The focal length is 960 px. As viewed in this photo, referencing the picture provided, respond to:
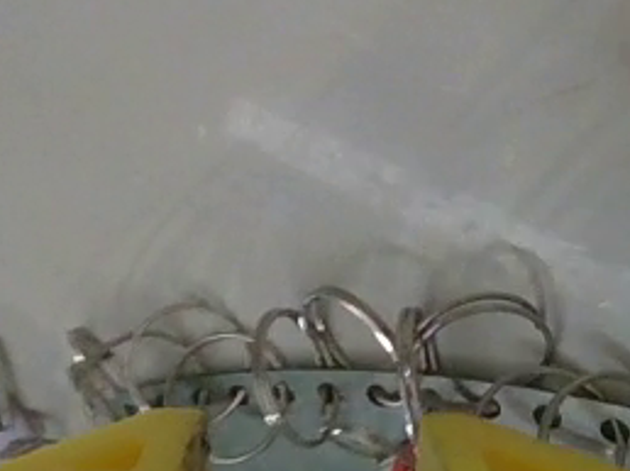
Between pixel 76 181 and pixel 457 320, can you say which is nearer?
pixel 457 320

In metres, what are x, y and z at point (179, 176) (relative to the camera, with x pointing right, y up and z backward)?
(-0.025, 0.011, -0.174)

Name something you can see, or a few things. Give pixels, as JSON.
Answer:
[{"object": "keyring", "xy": [599, 418]}]

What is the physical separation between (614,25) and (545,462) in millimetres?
69

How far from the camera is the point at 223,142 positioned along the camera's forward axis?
16.7 cm

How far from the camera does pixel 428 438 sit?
0.288 feet

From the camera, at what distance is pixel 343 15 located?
0.480 feet

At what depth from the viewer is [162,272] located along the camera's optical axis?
0.608 ft

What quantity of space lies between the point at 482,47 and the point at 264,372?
7.6 centimetres

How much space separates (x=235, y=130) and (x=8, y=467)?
9.4 cm

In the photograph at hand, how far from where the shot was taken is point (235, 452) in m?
0.19

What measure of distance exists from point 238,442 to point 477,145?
82 millimetres

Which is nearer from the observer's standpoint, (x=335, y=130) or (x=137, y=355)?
(x=335, y=130)

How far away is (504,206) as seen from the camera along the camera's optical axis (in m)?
0.15

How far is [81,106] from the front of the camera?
180mm

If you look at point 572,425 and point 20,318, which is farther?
point 20,318

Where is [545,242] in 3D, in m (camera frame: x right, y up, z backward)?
(0.034, -0.001, -0.145)

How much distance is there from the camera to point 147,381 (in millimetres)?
199
